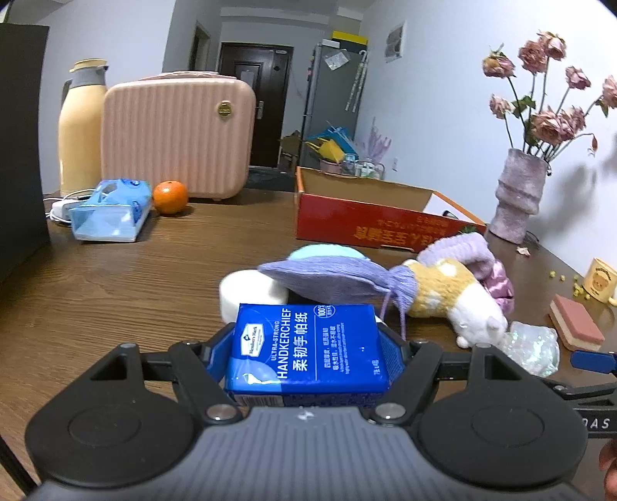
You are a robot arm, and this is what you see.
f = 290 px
The distance between the lens and the spot at (76, 342) is 7.1 in.
The spot at (261, 41) sits 141.5 in from the camera.
Taking the spot at (528, 335) as the reference, the spot at (457, 239) is farther away by 5.6 in.
